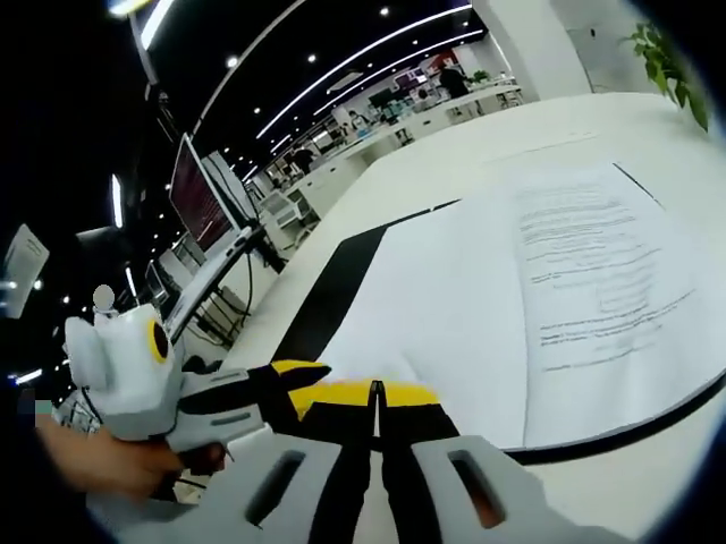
Measured in 3D, the distance from pixel (520, 198) to pixel (197, 210) is 61.2 centimeters.
The actual distance between pixel (179, 328) and pixel (192, 230) is close to 37.2 centimeters.
Along the camera's viewing axis, pixel (192, 230) is 53.2 centimeters out.
Comparing pixel (520, 198) and pixel (378, 231), the more distant object is pixel (378, 231).
